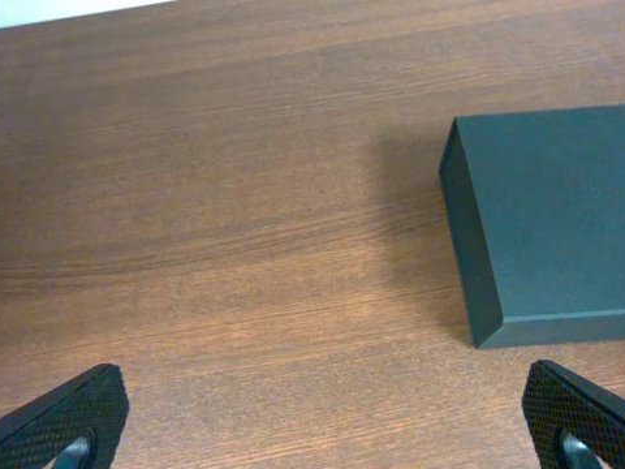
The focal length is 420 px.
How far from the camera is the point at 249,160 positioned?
463mm

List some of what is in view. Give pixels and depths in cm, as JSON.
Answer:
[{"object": "container", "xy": [594, 215], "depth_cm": 30.7}]

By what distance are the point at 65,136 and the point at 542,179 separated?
0.507 metres

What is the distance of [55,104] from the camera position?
528mm

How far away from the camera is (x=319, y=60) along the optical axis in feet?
1.725

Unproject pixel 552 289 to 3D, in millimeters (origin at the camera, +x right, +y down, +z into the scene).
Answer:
(166, 38, 285)

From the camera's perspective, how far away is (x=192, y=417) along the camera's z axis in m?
0.349

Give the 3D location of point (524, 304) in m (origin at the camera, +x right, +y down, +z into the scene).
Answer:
(0.145, 0.048, 0.283)

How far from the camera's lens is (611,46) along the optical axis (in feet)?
1.629

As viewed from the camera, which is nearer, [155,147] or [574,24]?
[155,147]

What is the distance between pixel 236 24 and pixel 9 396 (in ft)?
1.617

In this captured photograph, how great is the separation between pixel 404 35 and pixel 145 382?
490mm

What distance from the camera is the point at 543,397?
8.6 centimetres

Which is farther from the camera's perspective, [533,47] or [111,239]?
[533,47]

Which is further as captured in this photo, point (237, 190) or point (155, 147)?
point (155, 147)

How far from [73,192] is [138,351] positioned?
7.90 inches

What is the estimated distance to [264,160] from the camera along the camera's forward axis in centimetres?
46.1

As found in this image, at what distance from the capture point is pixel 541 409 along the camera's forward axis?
0.286 feet
